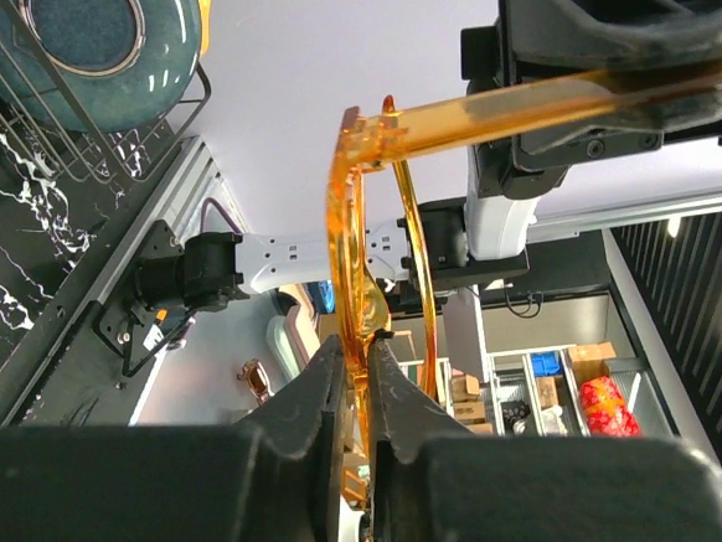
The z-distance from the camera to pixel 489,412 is 3.927 m.
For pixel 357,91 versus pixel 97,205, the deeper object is pixel 357,91.
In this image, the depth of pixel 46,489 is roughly 0.031 m.
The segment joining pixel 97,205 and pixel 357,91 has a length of 0.413 m.
